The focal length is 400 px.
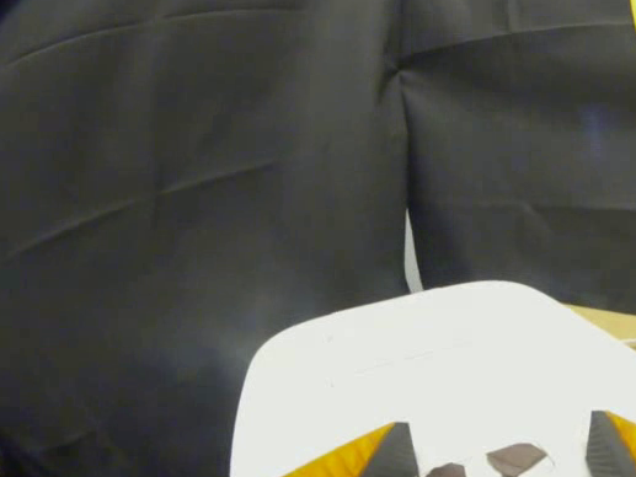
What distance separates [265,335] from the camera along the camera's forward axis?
0.844m

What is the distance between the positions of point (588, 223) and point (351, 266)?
1.777ft

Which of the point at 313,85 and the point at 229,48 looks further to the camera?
the point at 313,85

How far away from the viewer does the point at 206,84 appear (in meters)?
0.716

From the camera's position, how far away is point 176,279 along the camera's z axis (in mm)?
748

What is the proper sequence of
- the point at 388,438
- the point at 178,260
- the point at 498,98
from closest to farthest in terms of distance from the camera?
1. the point at 388,438
2. the point at 498,98
3. the point at 178,260

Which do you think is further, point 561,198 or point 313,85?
point 313,85

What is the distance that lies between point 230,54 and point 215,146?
0.705ft

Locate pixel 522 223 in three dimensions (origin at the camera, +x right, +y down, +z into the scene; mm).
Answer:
(387, -38, 677)

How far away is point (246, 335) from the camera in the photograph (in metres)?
0.824

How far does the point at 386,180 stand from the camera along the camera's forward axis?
3.075 ft

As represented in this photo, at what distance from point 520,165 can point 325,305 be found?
1.807 ft

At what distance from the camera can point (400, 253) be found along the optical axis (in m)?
0.984

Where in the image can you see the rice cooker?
(492, 395)

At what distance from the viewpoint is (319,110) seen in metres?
0.834

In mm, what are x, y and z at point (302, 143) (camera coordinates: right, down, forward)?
(-46, -226, 831)

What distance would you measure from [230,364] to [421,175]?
63.5 cm

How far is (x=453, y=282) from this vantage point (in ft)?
2.824
